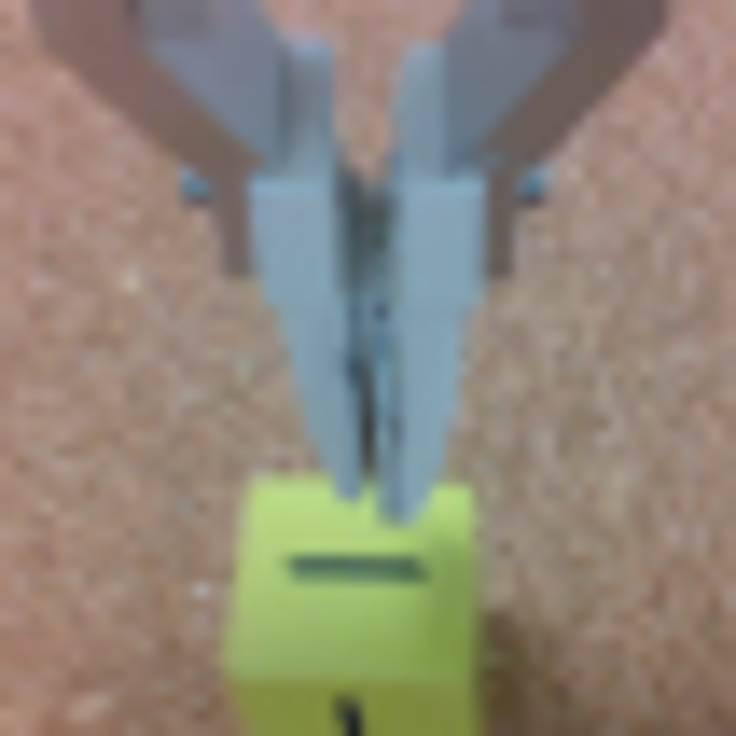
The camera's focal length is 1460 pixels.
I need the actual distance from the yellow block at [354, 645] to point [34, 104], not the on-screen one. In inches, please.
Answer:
approx 7.5 inches
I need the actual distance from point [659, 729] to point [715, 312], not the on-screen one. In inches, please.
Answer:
approx 3.6 inches
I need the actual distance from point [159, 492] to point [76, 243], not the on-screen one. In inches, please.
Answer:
approx 2.8 inches
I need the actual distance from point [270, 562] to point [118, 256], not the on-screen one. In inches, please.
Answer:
approx 4.6 inches
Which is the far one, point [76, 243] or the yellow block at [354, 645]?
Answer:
The farther one is point [76, 243].
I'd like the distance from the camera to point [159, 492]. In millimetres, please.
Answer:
It's roughly 268 millimetres from the lens.
